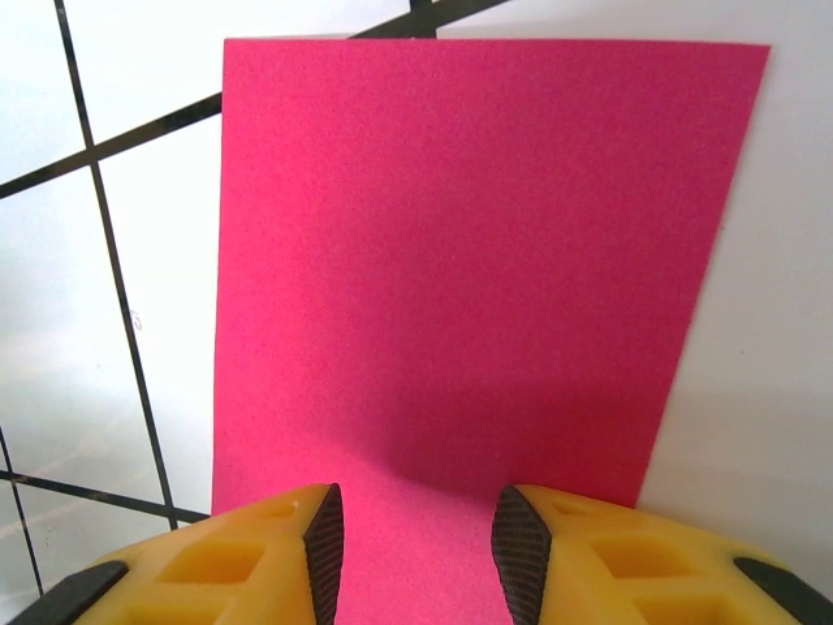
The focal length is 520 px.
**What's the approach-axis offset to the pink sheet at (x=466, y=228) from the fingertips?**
1.5 centimeters.

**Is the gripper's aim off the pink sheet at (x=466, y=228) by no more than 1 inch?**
No.

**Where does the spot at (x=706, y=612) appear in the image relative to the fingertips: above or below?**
Below.

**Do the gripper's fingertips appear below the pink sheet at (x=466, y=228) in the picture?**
Yes.

